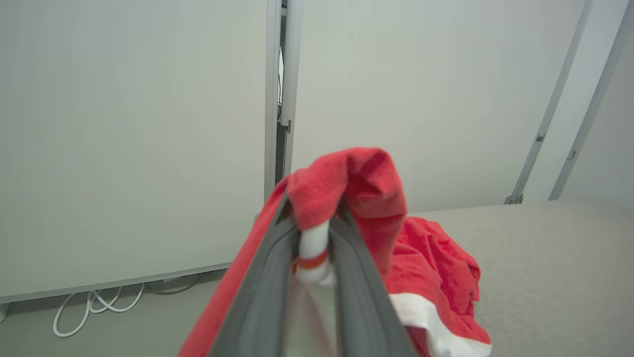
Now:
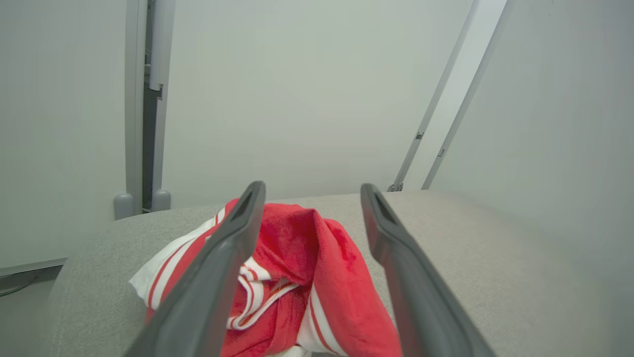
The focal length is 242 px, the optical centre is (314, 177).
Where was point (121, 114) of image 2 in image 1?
[262, 148]
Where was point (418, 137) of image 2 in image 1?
[539, 139]
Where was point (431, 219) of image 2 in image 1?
[577, 236]
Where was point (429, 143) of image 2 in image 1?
[553, 146]
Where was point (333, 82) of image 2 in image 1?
[436, 95]
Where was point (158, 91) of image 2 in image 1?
[287, 126]
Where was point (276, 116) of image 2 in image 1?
[381, 135]
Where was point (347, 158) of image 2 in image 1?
[454, 170]
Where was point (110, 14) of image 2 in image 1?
[255, 73]
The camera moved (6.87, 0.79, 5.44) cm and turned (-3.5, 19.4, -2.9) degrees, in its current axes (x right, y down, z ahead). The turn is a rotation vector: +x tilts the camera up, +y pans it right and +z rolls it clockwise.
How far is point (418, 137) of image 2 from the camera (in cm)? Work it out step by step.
Same point in image 1: (539, 139)
Lens distortion: too large to triangulate
Depth by eye ≈ 123.5 cm
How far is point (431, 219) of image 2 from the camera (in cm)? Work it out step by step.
Same point in image 1: (577, 236)
Lens distortion: too large to triangulate
Depth by eye ≈ 56.9 cm
